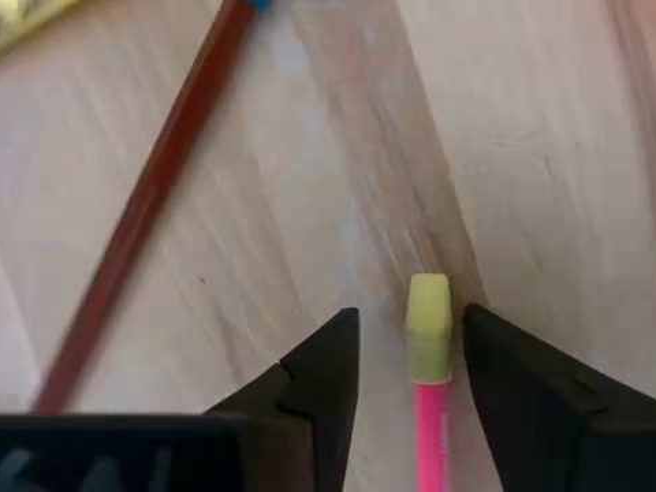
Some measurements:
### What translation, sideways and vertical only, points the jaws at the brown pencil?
3.2 inches left and 0.6 inches up.

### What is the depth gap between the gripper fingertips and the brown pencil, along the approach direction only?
1.2 inches.

